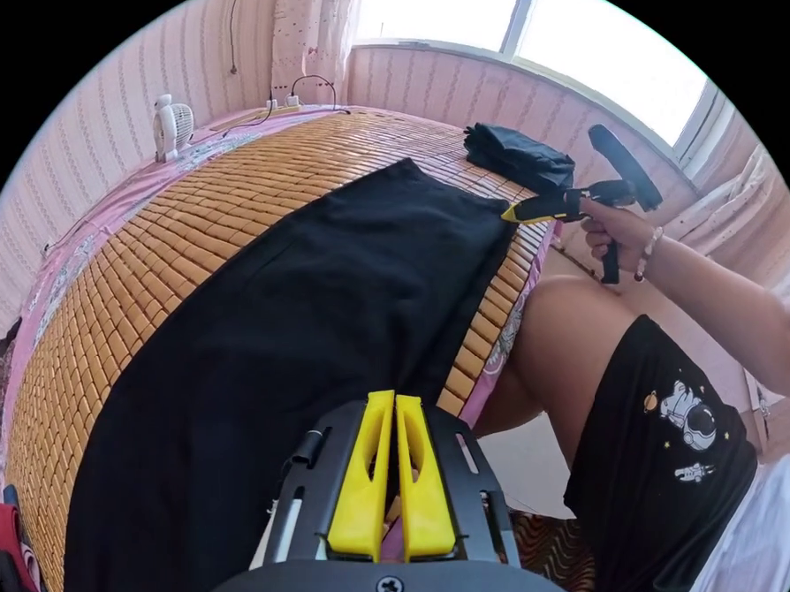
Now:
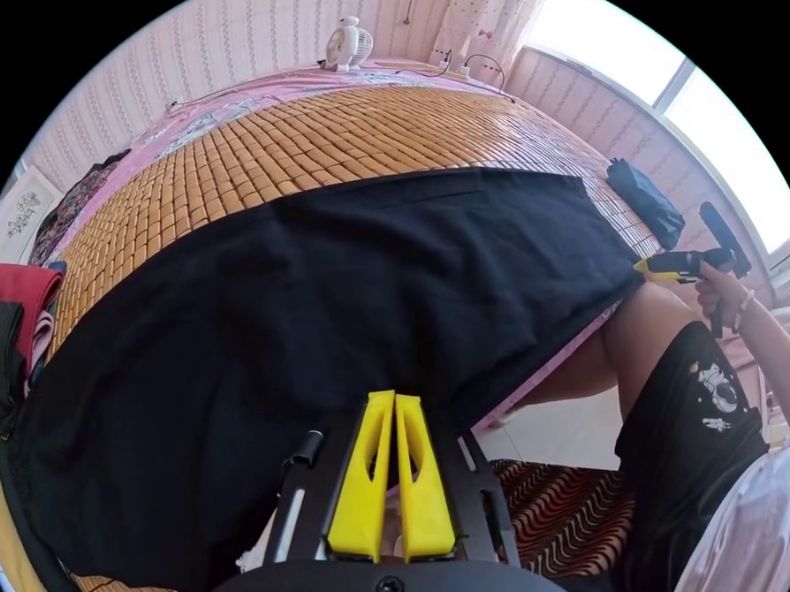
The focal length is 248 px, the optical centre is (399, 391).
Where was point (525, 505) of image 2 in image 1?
hidden
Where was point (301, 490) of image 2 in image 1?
on the gripper
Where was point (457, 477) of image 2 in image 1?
on the gripper
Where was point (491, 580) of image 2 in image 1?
on the gripper
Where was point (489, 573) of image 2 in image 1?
on the gripper
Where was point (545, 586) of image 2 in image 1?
on the gripper
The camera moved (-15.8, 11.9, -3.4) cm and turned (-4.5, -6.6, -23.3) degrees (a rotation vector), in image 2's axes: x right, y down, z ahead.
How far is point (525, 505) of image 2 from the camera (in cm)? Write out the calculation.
Same point in image 1: hidden, so can't triangulate
Depth by eye ≈ 37.3 cm
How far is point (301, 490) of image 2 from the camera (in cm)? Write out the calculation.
Same point in image 1: it moves with the camera, so can't triangulate
Depth by eye ≈ 7.2 cm
